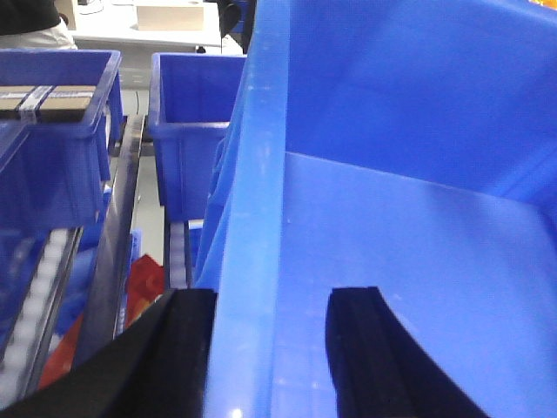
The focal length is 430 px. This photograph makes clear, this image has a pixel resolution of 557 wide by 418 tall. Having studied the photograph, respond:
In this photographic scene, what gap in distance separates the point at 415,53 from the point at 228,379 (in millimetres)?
257

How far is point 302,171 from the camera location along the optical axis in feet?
1.178

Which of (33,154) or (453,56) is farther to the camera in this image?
(33,154)

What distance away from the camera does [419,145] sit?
1.141 ft

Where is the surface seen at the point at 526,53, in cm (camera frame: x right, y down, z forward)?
(16.8, -8.8, 28.1)

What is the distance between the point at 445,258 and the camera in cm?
34.3

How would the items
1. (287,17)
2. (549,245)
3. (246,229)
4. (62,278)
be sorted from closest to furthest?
(246,229) → (287,17) → (549,245) → (62,278)

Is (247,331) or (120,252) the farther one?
(120,252)

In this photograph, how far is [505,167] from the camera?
36.4cm

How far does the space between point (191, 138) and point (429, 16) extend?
1.231 feet

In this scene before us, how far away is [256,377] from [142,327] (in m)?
0.027

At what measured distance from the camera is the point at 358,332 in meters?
0.091

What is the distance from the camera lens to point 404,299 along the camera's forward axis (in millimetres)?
312

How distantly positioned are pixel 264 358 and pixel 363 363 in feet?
0.081

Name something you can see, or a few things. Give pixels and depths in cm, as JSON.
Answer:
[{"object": "blue bin", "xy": [409, 226], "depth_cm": 35.1}]

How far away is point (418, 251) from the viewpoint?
13.36 inches

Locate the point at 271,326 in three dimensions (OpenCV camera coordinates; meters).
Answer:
(0.001, 0.033, 0.105)

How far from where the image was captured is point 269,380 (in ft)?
0.313
